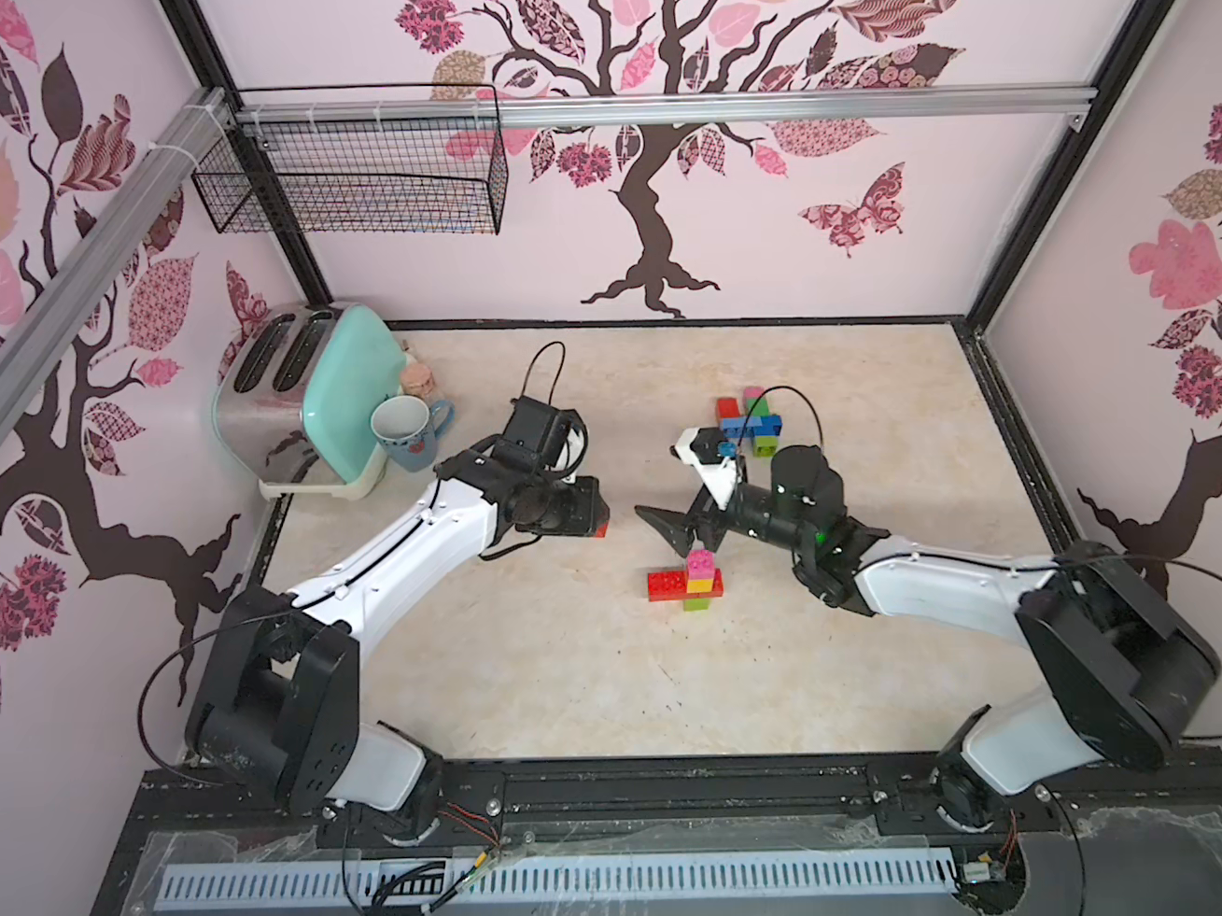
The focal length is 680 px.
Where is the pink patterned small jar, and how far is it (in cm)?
(417, 379), 101.5 cm
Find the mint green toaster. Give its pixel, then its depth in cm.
(332, 365), 92.7 cm
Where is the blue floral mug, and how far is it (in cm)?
(405, 423), 100.5 cm
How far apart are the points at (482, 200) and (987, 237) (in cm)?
87.5
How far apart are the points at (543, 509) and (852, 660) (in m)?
0.456
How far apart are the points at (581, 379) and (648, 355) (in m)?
0.130
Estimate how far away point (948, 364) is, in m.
1.182
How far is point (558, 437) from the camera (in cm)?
70.1
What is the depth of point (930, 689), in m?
0.834
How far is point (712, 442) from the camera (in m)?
0.697
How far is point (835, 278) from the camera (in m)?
1.222
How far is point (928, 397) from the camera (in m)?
1.128
